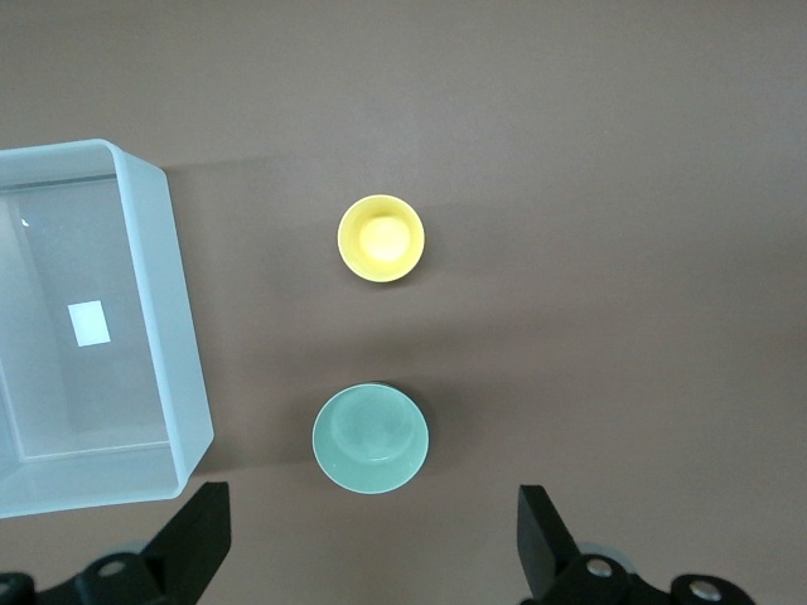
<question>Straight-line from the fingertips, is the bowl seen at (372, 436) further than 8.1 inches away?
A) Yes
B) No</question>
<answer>A</answer>
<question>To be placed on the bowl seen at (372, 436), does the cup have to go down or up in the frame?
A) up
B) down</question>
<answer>B</answer>
